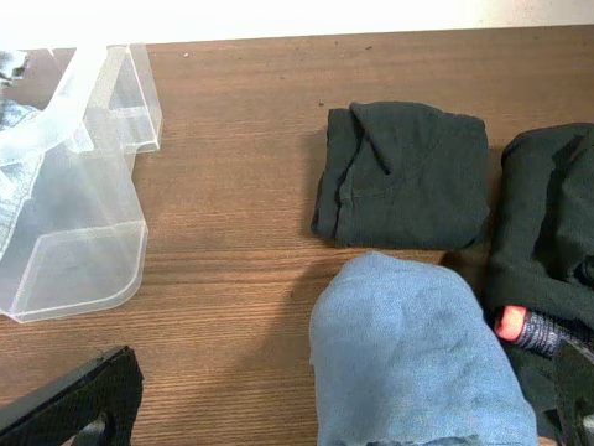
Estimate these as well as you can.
Toward the black garment near (401,187), the blue cloth near (417,384) must move in the image in this vertical direction: up.
In terms of distance from the viewer, the black garment near (401,187) is, compared with the blue cloth near (417,384), farther.
The gripper backs away from the blue cloth near (417,384) by moving to the left.
